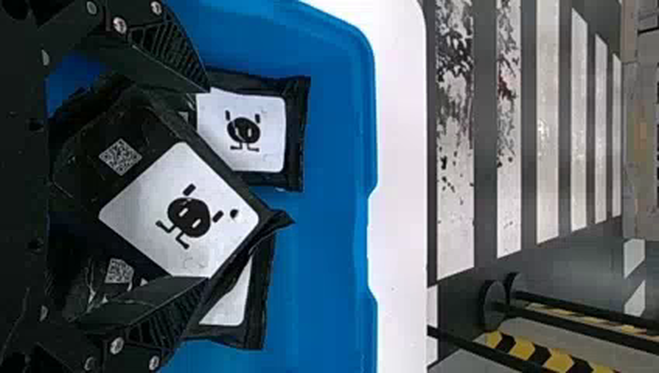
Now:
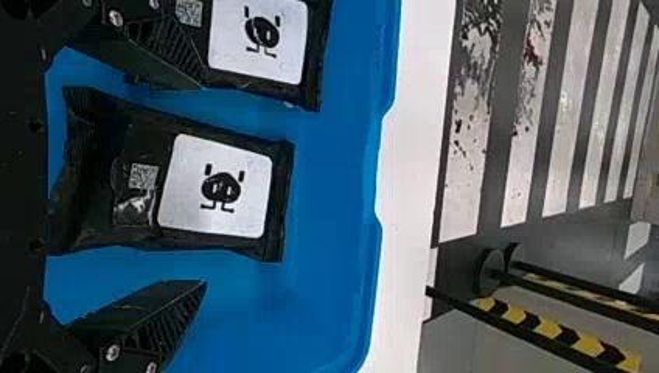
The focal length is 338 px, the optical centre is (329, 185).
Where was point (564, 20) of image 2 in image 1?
[531, 56]
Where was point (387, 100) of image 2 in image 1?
[371, 183]
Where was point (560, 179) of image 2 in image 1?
[549, 205]
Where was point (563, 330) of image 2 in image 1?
[575, 361]
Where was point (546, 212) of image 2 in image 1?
[540, 238]
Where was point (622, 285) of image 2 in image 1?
[627, 305]
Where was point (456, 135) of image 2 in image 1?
[443, 172]
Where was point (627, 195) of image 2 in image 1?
[616, 213]
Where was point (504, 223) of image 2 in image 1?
[500, 253]
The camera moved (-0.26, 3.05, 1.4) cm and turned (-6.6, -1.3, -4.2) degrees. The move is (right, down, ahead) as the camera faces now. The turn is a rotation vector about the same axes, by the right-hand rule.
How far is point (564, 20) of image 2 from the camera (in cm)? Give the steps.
Same point in image 1: (531, 56)
Lens distortion: small
Without the rotation = (531, 56) rotated by (6.6, 1.3, 4.2) degrees = (563, 24)
Parallax in y = 24 - 20 = 4 px, too small to triangulate
Depth ~ 245.2 cm
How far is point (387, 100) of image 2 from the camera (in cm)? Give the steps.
Same point in image 1: (371, 183)
Lens distortion: small
Without the rotation = (371, 183) rotated by (6.6, 1.3, 4.2) degrees = (381, 147)
Parallax in y = 147 - 100 = 47 px
Pixels from centre = 147 - 185 = -38 px
Depth = (focal length * move down - pixels from centre * move ahead) / parallax = (338 * 3.05 - (-38) * 1.4) / 47 = (1030.9 - (-53.2)) / 47 = 1084.1 / 47 = 23.1 cm
